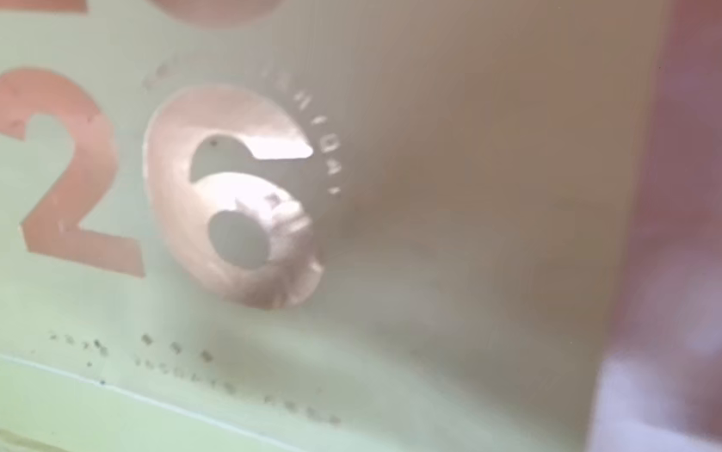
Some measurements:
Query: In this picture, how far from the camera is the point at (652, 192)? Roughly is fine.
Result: 10 cm
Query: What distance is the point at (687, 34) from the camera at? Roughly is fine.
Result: 8 cm
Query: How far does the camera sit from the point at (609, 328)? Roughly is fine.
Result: 11 cm
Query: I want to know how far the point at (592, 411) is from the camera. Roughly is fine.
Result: 12 cm
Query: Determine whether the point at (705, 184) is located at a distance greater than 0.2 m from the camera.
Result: no
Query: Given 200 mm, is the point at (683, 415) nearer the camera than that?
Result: yes
